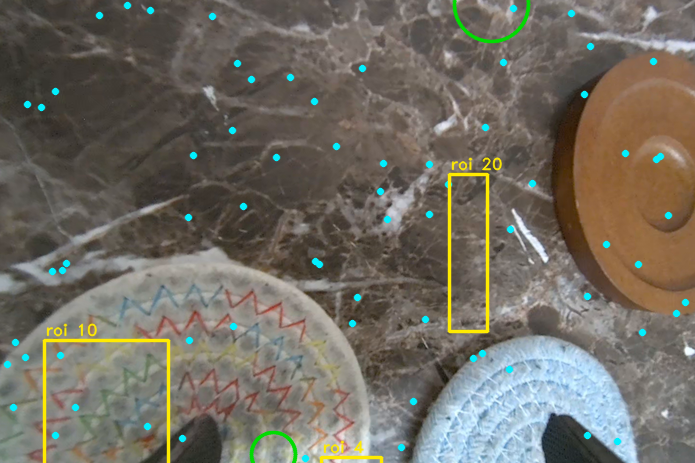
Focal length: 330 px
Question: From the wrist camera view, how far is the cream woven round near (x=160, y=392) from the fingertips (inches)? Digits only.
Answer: 2.6

